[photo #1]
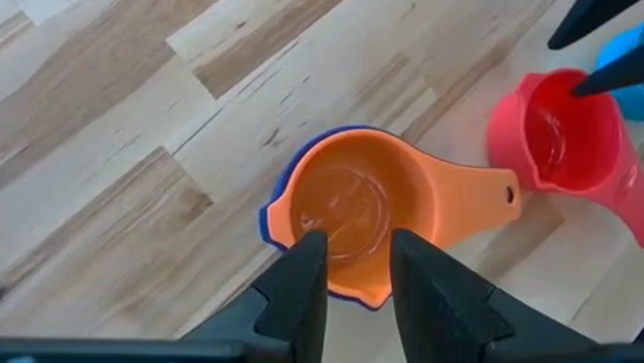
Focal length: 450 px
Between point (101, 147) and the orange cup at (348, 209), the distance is 14.1 cm.
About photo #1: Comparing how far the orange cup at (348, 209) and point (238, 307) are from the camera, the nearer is point (238, 307).
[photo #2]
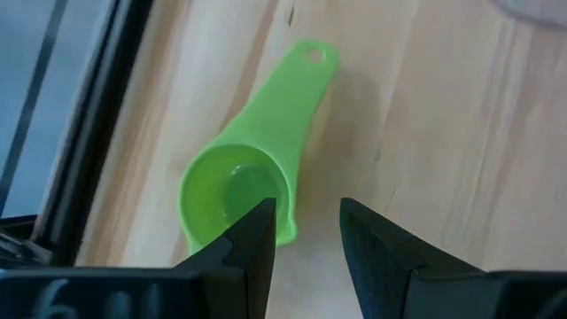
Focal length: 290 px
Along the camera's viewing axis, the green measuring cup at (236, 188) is 17.2 cm out.
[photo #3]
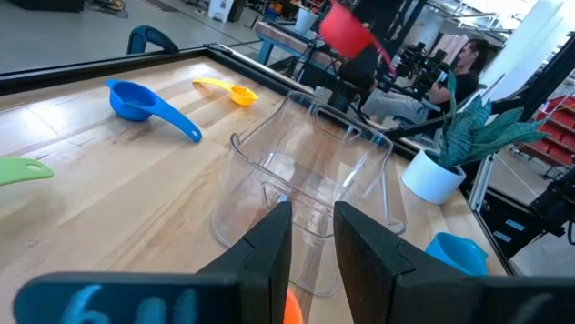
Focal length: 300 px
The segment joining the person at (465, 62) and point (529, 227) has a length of 248.2 cm.
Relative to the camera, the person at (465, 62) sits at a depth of 272.9 cm.
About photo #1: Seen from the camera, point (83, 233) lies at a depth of 23.9 cm.
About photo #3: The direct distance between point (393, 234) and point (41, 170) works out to 29.5 cm.
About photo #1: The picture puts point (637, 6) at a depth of 34.9 cm.
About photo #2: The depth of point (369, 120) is 17.4 cm.
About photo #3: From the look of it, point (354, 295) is 8.2 cm from the camera.
